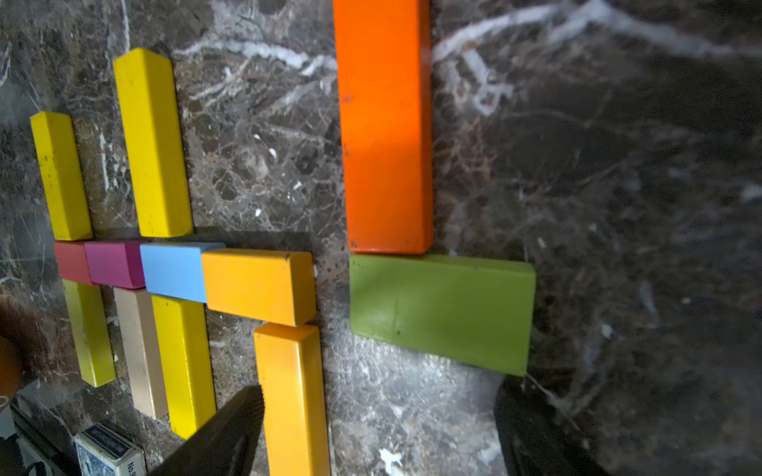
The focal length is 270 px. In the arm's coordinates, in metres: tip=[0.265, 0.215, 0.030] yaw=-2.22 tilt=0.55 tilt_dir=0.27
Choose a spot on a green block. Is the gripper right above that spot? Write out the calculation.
Green block: at (441, 313)
Where the gripper would land: (400, 365)
Offset right in the picture: about 0.019 m
Offset up in the picture: about 0.030 m
Picture right, in the arm's axes = (cos(yaw), sin(yaw)) = (cos(-2.22), sin(-2.22)) = (-0.605, -0.797)
Picture up, in the arm's axes = (-sin(yaw), cos(yaw)) = (0.797, -0.605)
Move = offset right * picture right + offset up * picture up = 0.019 * (-0.605, -0.797) + 0.030 * (0.797, -0.605) = (0.012, -0.033) m
Target = tip + move = (0.265, 0.215) + (0.012, -0.033) = (0.277, 0.182) m
Distance to move = sqrt(0.012^2 + (-0.033)^2) = 0.035 m
Lined up (within 0.02 m)? 0.035 >= 0.02, so no
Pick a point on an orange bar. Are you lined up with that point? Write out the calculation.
Orange bar: at (385, 123)
Where the gripper would land: (400, 365)
Offset right in the picture: about -0.001 m
Offset up in the picture: about 0.087 m
Picture right, in the arm's axes = (cos(yaw), sin(yaw)) = (cos(-2.22), sin(-2.22)) = (-0.605, -0.797)
Picture up, in the arm's axes = (-sin(yaw), cos(yaw)) = (0.797, -0.605)
Move = offset right * picture right + offset up * picture up = -0.001 * (-0.605, -0.797) + 0.087 * (0.797, -0.605) = (0.070, -0.052) m
Target = tip + move = (0.265, 0.215) + (0.070, -0.052) = (0.335, 0.163) m
Distance to move = sqrt(0.070^2 + (-0.052)^2) = 0.087 m
Lined up (within 0.02 m)? 0.087 >= 0.02, so no
